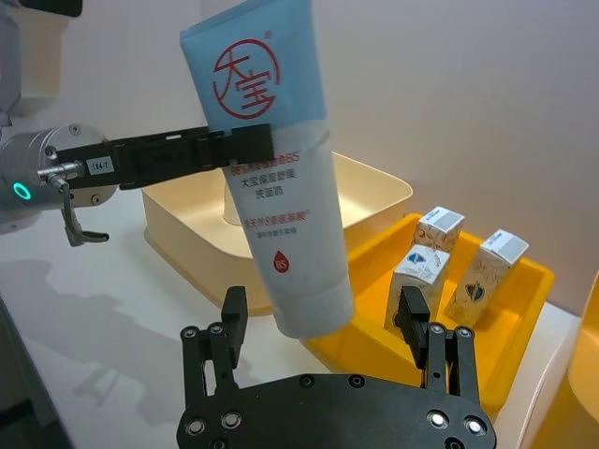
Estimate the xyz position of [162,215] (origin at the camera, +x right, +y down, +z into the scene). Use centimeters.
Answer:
(-16.3, -1.1, 43.2)

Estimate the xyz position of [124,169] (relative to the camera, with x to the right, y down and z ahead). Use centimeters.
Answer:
(-8.7, -2.7, 18.0)

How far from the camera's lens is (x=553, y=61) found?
0.407 metres

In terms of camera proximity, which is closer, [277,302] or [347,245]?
[277,302]

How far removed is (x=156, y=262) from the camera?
0.456 meters

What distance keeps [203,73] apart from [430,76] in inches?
16.24

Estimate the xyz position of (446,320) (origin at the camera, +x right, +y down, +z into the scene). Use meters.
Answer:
(0.167, 0.110, 0.419)

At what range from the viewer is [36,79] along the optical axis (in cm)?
23.7

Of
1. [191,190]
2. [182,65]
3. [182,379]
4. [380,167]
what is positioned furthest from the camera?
[182,65]

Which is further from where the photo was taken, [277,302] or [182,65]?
[182,65]

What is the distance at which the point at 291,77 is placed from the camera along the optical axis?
17.4cm

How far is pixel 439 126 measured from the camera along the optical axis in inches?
20.43

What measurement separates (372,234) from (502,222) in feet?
0.595

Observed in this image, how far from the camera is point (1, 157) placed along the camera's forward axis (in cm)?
23.6

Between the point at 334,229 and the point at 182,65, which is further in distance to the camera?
the point at 182,65

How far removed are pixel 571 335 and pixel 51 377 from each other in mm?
539

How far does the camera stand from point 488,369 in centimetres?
36.3

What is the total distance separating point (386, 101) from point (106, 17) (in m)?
0.533

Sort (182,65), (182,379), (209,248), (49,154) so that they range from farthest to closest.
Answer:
(182,65) > (209,248) > (182,379) > (49,154)

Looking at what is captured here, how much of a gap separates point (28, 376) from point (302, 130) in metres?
0.328

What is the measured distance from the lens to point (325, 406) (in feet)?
0.367

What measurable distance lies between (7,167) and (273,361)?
0.258 meters

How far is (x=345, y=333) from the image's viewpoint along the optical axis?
0.322 meters
